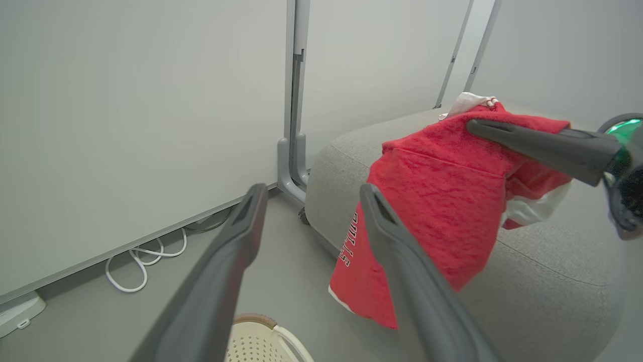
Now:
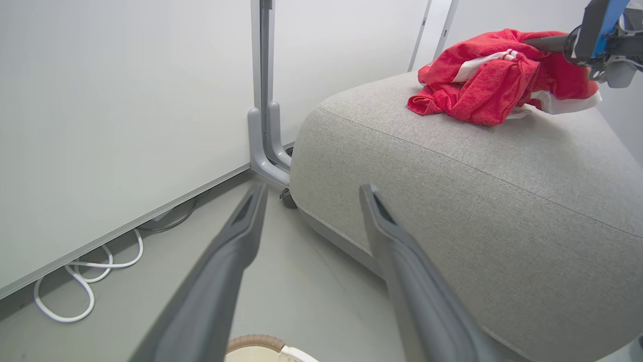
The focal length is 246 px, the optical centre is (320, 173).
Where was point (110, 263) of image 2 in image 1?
[161, 252]
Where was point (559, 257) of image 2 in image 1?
[497, 286]
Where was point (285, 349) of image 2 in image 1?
[276, 327]
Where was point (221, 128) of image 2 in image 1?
[255, 153]
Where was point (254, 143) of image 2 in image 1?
[281, 166]
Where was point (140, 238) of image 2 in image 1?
[185, 236]
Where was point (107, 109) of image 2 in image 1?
[175, 138]
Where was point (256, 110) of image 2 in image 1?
[285, 140]
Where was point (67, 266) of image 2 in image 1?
[130, 251]
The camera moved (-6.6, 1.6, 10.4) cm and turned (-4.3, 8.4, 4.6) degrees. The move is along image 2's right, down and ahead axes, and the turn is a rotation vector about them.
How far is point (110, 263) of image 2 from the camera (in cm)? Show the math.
In image 1: (161, 252)
Lens distortion: too large to triangulate
Depth by eye ≈ 49.7 cm
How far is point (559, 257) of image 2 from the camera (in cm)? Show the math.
In image 1: (497, 286)
Lens distortion: too large to triangulate
Depth by eye ≈ 26.1 cm
